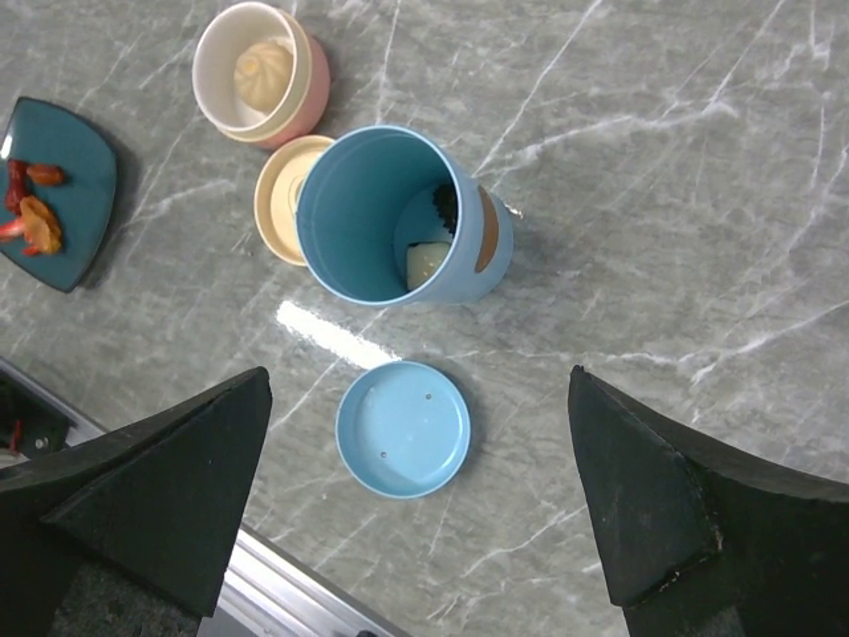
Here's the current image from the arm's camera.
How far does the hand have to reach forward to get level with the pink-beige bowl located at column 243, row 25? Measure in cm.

Something like 40.6 cm.

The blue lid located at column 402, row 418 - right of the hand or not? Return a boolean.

False

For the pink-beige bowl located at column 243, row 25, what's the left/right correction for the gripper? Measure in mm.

167 mm left, more or less.

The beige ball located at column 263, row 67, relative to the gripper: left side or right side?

Pretty sure it's left.

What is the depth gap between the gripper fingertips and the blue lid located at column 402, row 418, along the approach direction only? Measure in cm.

Something like 14.0 cm.

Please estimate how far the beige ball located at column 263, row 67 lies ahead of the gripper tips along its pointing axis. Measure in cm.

I'd say 36.5 cm.

